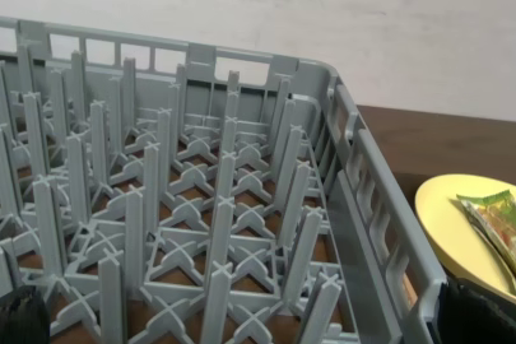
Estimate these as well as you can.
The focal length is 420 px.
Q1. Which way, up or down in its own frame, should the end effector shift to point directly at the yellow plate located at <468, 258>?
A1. down

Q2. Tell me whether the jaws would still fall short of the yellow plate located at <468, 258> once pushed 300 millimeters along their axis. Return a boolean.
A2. false

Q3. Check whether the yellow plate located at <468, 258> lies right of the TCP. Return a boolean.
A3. true

